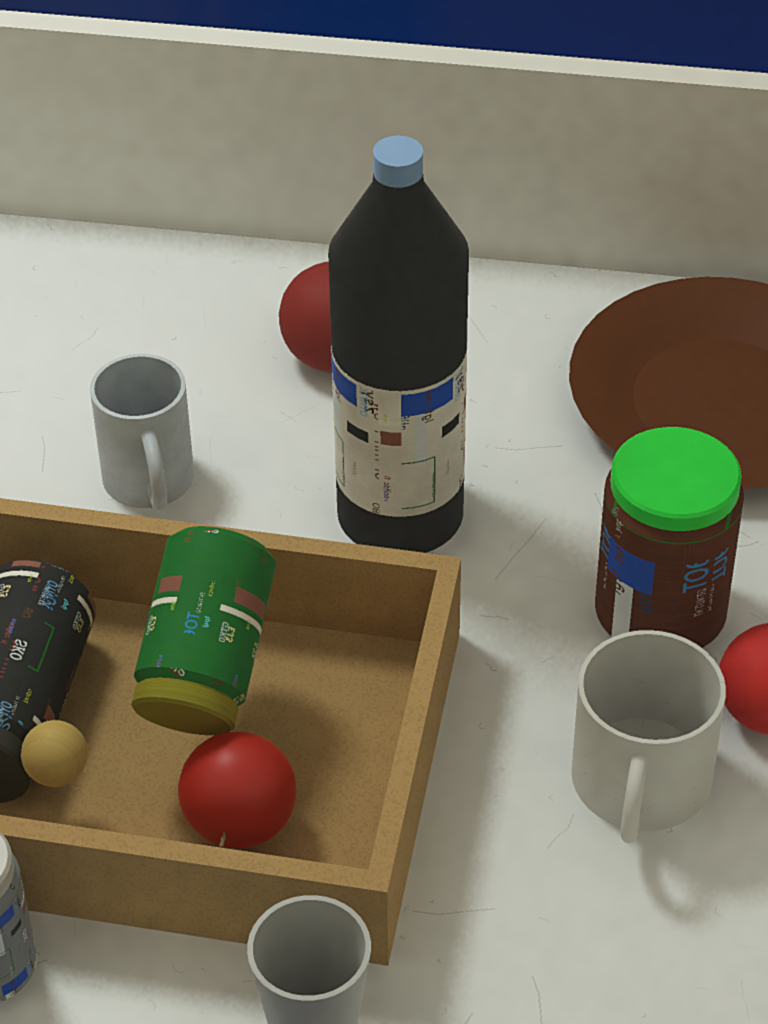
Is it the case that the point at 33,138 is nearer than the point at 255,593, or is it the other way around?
the point at 255,593

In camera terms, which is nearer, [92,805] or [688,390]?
[92,805]

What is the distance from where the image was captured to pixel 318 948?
1.320m

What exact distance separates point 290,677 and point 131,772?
12.4cm

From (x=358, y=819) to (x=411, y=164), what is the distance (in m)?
0.400

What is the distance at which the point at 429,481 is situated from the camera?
60.97 inches

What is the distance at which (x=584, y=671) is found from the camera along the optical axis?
1.411m

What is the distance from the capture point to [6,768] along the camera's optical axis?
141.4 cm

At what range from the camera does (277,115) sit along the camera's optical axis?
174.4 cm

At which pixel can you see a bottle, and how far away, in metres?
[399, 359], 1.464 metres

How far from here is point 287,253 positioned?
1.819 metres

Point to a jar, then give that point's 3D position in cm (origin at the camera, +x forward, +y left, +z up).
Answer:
(203, 630), at (139.3, 10.8, -7.1)

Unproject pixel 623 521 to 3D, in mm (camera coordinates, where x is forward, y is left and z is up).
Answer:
(1457, -149, -6)

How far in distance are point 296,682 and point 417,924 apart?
0.655ft

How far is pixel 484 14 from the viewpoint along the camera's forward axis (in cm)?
311.0

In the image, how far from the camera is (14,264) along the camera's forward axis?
1813 mm

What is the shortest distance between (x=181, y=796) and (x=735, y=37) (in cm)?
193.8

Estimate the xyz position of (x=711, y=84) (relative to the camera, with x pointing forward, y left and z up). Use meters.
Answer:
(1.666, -0.233, 0.305)

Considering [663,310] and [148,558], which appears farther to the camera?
[663,310]
